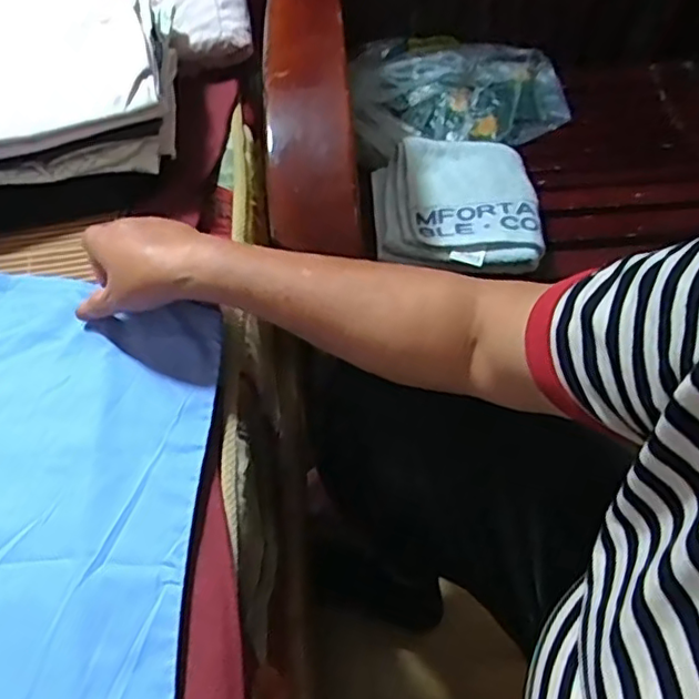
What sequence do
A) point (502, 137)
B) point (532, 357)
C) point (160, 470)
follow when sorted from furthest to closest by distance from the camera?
point (502, 137), point (160, 470), point (532, 357)

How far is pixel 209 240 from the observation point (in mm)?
502

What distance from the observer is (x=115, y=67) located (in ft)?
1.955

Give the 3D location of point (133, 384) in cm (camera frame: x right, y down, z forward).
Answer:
(-17.5, 2.8, 53.9)

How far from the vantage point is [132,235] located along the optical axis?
0.519 metres

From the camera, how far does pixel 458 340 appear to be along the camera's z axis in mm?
459

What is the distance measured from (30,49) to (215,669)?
567mm

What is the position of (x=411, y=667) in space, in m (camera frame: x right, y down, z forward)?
(0.075, 0.389, 0.801)

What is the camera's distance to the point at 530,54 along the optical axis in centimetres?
93.4

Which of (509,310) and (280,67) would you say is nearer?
(509,310)

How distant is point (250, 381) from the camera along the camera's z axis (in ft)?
1.907

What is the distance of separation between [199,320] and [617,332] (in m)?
0.336

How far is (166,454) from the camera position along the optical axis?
505mm

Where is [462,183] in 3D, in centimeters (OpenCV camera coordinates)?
(12.8, -18.8, 76.7)

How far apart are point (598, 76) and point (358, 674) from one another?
86.4 centimetres

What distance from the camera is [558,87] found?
3.076 ft

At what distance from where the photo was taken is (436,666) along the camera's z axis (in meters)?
0.799

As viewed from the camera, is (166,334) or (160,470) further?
(166,334)

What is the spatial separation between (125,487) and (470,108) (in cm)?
66.8

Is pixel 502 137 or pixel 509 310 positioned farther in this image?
pixel 502 137

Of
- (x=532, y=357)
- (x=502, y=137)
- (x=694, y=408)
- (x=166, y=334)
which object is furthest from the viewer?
(x=502, y=137)

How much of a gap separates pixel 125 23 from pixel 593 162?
0.552 meters

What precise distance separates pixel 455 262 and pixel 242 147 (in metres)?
0.254
